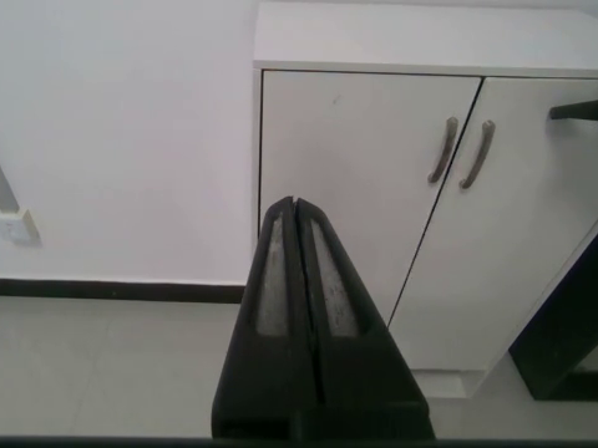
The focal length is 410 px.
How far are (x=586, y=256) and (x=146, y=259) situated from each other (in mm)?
937

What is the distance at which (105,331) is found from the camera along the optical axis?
100.6cm

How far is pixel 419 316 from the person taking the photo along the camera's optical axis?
75.6cm

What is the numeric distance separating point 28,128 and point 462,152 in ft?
2.504

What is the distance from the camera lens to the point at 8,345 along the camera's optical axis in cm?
95.3

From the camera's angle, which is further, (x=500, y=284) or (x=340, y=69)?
(x=500, y=284)

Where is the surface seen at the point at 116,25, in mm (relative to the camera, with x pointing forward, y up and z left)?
(647, 326, 298)

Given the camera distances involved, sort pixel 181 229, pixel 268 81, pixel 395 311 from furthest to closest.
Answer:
pixel 181 229 → pixel 395 311 → pixel 268 81

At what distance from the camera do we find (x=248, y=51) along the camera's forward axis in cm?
68.1

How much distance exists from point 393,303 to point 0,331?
3.173ft

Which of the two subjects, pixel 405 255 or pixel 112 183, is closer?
pixel 405 255

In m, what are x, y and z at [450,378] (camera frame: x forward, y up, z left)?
(0.996, -0.368, -0.356)

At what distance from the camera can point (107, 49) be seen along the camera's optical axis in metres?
0.668

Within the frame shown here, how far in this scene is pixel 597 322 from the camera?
30.96 inches

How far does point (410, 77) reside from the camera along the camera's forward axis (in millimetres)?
457

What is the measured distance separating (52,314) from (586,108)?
45.84 inches

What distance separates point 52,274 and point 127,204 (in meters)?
0.341

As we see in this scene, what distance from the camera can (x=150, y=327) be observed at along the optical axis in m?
1.025

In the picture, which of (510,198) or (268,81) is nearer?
(268,81)

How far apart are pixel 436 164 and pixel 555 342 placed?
60.5cm

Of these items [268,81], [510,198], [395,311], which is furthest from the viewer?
[395,311]

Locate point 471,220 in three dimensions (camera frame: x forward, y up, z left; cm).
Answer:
(60.6, 0.4, -24.4)

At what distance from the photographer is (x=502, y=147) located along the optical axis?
0.527m
